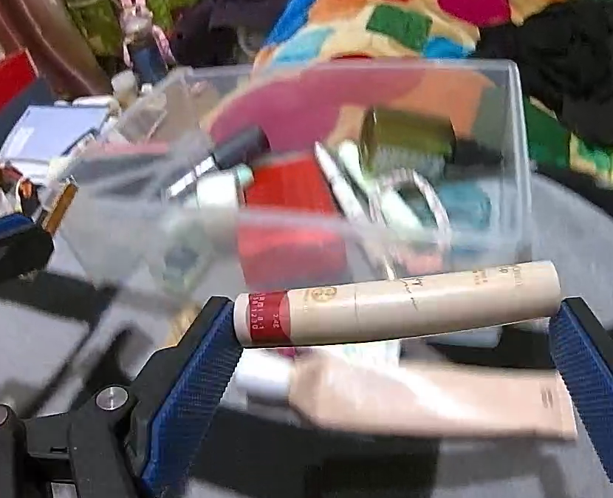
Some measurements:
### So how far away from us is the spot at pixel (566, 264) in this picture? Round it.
22cm

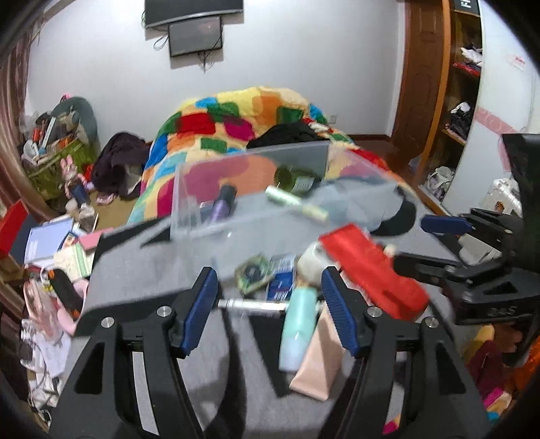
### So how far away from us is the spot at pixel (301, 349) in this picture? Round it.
13cm

